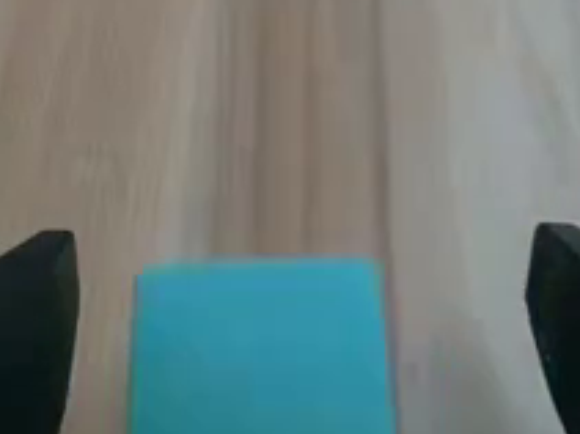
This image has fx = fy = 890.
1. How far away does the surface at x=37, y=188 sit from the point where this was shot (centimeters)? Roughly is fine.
about 15 centimeters
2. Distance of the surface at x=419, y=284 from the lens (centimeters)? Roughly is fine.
about 14 centimeters
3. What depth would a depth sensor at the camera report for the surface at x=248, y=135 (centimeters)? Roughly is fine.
about 15 centimeters
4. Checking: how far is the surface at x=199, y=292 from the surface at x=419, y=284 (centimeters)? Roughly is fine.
about 4 centimeters
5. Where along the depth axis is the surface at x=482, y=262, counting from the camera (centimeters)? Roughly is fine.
about 14 centimeters
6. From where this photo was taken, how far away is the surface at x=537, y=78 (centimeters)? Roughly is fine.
about 15 centimeters
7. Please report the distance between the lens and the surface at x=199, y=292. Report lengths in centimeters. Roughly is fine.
about 11 centimeters
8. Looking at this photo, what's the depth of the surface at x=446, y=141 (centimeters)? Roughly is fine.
about 15 centimeters
